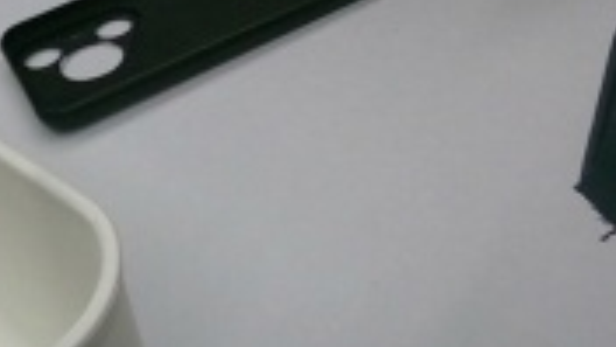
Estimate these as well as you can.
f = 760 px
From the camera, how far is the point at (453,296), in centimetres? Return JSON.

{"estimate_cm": 22.9}

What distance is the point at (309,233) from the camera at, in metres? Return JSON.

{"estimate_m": 0.249}

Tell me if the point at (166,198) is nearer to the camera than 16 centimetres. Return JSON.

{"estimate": false}

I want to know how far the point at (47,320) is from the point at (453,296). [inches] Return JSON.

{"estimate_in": 4.4}

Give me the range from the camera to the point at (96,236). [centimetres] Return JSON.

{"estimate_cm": 12.5}

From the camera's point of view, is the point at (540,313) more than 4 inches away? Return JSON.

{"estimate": true}

